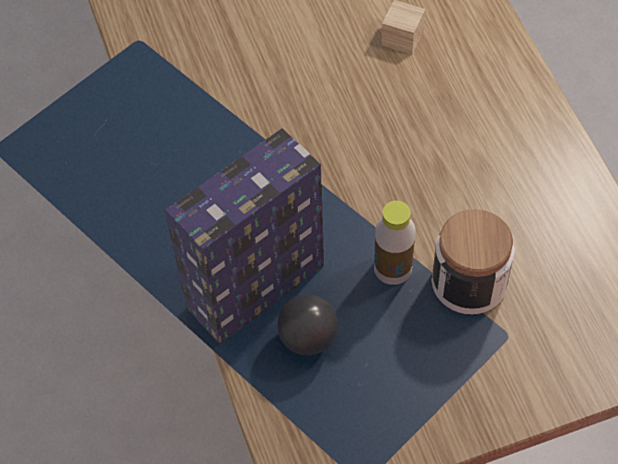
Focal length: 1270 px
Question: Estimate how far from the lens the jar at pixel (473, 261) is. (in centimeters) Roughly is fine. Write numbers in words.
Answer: One hundred thirty-five centimetres

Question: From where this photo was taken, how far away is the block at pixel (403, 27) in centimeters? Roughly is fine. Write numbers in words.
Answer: One hundred sixty centimetres

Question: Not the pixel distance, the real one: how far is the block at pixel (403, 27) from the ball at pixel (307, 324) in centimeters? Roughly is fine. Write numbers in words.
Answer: Forty-five centimetres

